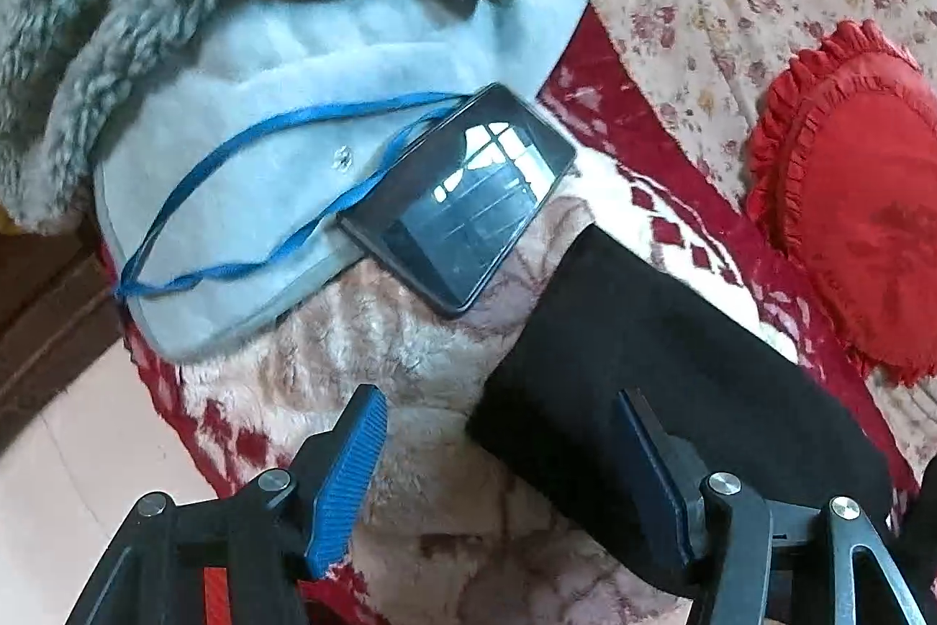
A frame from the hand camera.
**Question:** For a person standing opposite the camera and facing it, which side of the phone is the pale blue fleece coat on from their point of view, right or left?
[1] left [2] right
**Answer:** [2] right

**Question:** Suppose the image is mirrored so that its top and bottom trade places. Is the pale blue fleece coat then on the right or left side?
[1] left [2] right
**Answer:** [1] left

